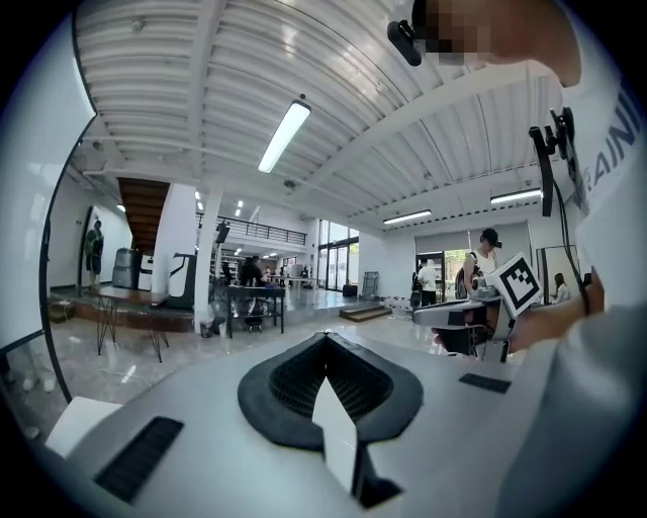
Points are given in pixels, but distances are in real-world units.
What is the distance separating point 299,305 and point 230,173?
11.256ft

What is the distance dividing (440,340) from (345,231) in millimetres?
5647

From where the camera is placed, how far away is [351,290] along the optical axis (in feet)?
19.069

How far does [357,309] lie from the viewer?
4498mm

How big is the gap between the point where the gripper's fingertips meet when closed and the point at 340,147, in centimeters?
243.7

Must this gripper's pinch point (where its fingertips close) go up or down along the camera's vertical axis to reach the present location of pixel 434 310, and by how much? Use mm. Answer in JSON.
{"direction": "down", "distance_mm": 26}

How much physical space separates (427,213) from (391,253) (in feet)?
8.058

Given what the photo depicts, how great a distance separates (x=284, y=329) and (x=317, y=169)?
123.45 inches

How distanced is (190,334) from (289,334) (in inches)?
69.71

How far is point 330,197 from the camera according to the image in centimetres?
344.8

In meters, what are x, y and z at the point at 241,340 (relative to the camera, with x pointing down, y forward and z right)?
(1.365, 2.157, -1.385)

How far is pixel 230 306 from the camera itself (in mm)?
2308

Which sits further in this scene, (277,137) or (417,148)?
(417,148)

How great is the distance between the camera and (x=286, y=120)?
3.878ft

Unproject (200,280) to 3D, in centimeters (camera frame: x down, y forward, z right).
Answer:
(39.7, 219.9, -214.6)

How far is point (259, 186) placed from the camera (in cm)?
291.0

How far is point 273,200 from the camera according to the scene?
313.4 cm

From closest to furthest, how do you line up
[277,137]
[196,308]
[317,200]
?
[277,137], [196,308], [317,200]

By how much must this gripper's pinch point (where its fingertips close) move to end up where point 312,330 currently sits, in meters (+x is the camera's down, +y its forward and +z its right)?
(1.477, 2.926, -0.266)

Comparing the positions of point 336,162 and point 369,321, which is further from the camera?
point 369,321

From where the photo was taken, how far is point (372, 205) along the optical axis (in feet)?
12.228

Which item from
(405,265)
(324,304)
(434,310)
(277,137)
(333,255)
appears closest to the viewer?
(434,310)

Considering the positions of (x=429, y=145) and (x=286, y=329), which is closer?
(x=429, y=145)

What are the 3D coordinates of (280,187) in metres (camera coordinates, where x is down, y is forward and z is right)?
(-1.510, 3.051, -0.959)

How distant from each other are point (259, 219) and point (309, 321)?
13.341ft

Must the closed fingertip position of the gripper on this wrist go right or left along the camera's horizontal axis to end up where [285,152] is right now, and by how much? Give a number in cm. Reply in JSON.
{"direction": "left", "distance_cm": 60.9}

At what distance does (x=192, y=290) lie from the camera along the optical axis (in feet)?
7.643
